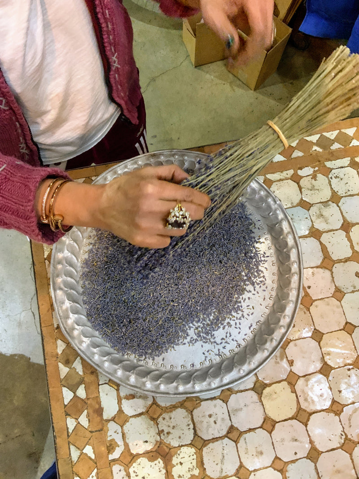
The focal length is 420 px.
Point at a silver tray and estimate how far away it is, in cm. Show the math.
Position in the image: (186, 357)
Edge pixels: (63, 331), (301, 274)
Span in pixels = √((301 − 63)² + (331 − 274)²) = 245 px
True span ≈ 37.4 cm
Distance from the camera = focal length × true span ÷ span in pixels = 420 × 37.4 ÷ 245 = 64.1 cm
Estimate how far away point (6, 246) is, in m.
1.075
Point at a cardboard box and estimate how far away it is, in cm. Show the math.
Position in the image: (265, 59)
Edge pixels: (244, 83), (290, 28)
Span in pixels = √((290 − 244)² + (83 − 28)²) = 72 px
True span ≈ 19.4 cm
Distance from the camera = focal length × true span ÷ span in pixels = 420 × 19.4 ÷ 72 = 113.2 cm
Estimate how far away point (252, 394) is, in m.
0.659
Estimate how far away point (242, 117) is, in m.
1.195
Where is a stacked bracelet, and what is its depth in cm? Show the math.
Position in the image: (51, 215)
Edge pixels: (54, 230), (55, 178)
Span in pixels = √((55 − 54)² + (230 − 178)²) = 52 px
True span ≈ 6.6 cm
Distance from the camera = focal length × true span ÷ span in pixels = 420 × 6.6 ÷ 52 = 53.3 cm
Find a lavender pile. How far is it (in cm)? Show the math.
Position in the image: (169, 287)
Edge pixels: (87, 315), (261, 257)
Span in pixels = √((261 − 87)² + (315 − 257)²) = 183 px
True span ≈ 28.6 cm
Distance from the camera = focal length × true span ÷ span in pixels = 420 × 28.6 ÷ 183 = 65.6 cm
